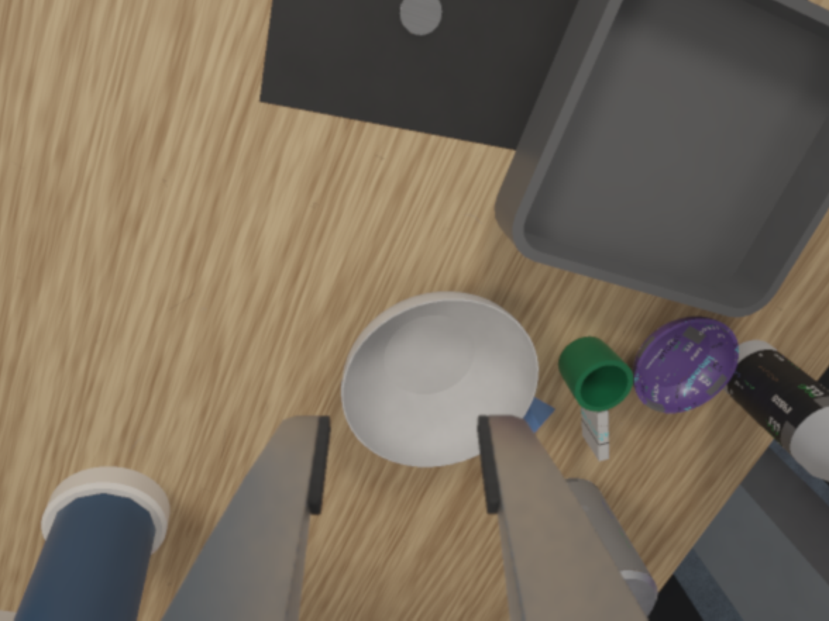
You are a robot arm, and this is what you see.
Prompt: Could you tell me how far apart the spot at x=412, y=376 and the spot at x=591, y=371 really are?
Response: 13.6 cm

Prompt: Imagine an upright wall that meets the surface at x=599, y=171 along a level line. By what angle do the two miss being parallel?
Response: 90°

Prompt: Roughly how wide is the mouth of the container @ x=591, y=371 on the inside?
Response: 3.8 cm

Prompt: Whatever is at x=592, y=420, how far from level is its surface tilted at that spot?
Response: 88°

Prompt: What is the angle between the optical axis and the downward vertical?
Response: 30°

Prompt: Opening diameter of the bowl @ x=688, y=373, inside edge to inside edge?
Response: 8.4 cm

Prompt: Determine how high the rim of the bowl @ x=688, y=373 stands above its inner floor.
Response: 1.8 cm

